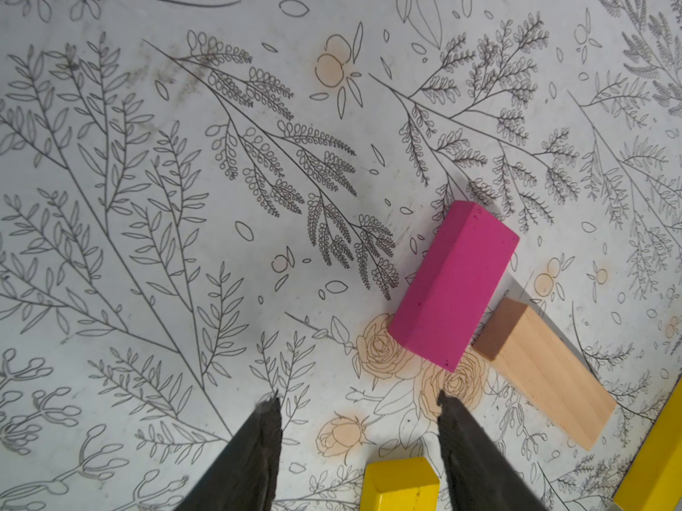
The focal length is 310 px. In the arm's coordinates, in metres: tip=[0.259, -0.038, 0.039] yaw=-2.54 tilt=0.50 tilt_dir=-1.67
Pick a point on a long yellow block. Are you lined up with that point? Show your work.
Long yellow block: pixel (680, 436)
Spot straight below the gripper: (326, 361)
Offset right in the image ~ 0.221 m
Offset up in the image ~ -0.076 m
Image right, in the arm's axes = (cos(yaw), sin(yaw)) = (cos(-2.54), sin(-2.54)) = (-0.824, -0.566)
Image up, in the arm's axes = (-sin(yaw), cos(yaw)) = (0.566, -0.824)
Move = offset right * image right + offset up * image up = 0.221 * (-0.824, -0.566) + (-0.076) * (0.566, -0.824) = (-0.225, -0.062) m
Goal = tip + move = (0.259, -0.038) + (-0.225, -0.062) = (0.034, -0.100) m
Distance to move = sqrt((-0.225)**2 + (-0.062)**2) = 0.233 m
Lined up (within 0.02 m)? 0.233 >= 0.02, so no
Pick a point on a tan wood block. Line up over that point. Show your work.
Tan wood block: pixel (520, 344)
Spot straight below the gripper: (326, 361)
Offset right in the image ~ 0.085 m
Offset up in the image ~ 0.001 m
Image right, in the arm's axes = (cos(yaw), sin(yaw)) = (cos(-2.54), sin(-2.54)) = (-0.824, -0.566)
Image up, in the arm's axes = (-sin(yaw), cos(yaw)) = (0.566, -0.824)
Move = offset right * image right + offset up * image up = 0.085 * (-0.824, -0.566) + 0.001 * (0.566, -0.824) = (-0.069, -0.049) m
Goal = tip + move = (0.259, -0.038) + (-0.069, -0.049) = (0.190, -0.087) m
Distance to move = sqrt((-0.069)**2 + (-0.049)**2) = 0.085 m
Lined up already (within 0.02 m)? 0.085 >= 0.02, so no
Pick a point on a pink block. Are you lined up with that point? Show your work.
Pink block: pixel (461, 271)
Spot straight below the gripper: (326, 361)
Offset right in the image ~ 0.052 m
Offset up in the image ~ 0.033 m
Image right, in the arm's axes = (cos(yaw), sin(yaw)) = (cos(-2.54), sin(-2.54)) = (-0.824, -0.566)
Image up, in the arm's axes = (-sin(yaw), cos(yaw)) = (0.566, -0.824)
Move = offset right * image right + offset up * image up = 0.052 * (-0.824, -0.566) + 0.033 * (0.566, -0.824) = (-0.024, -0.057) m
Goal = tip + move = (0.259, -0.038) + (-0.024, -0.057) = (0.235, -0.095) m
Distance to move = sqrt((-0.024)**2 + (-0.057)**2) = 0.062 m
Lined up (within 0.02 m)? 0.062 >= 0.02, so no
